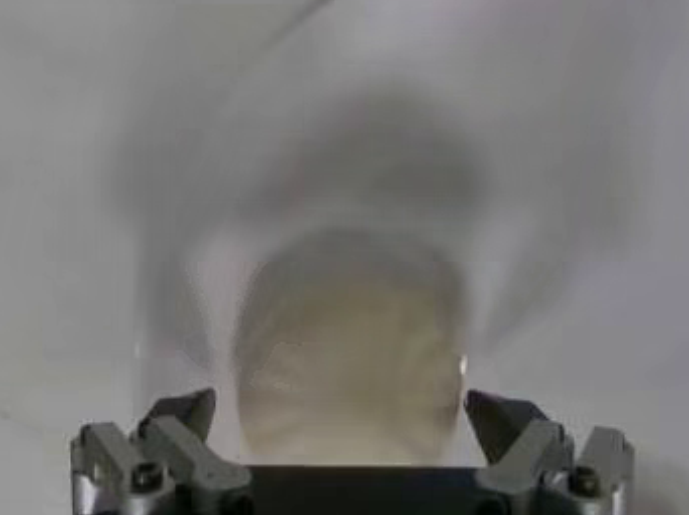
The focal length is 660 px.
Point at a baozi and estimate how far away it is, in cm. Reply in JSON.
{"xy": [345, 349], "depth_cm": 24.1}
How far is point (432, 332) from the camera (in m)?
0.240
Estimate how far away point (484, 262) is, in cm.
23.8
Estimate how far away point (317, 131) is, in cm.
23.3
